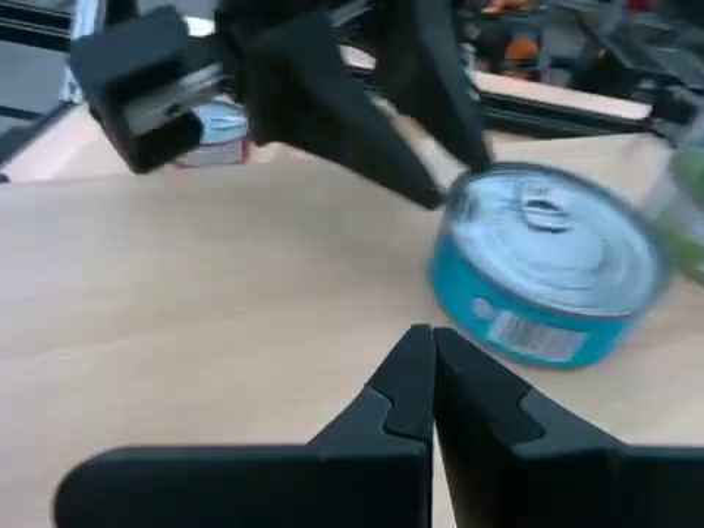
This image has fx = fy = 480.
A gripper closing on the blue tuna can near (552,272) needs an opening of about 7.1 cm.
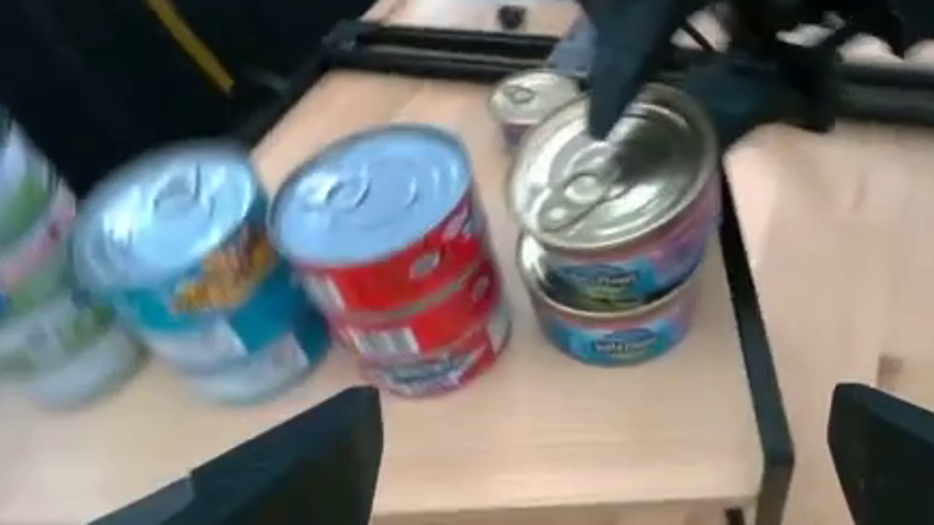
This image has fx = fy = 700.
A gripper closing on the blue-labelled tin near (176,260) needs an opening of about 7.0 cm.
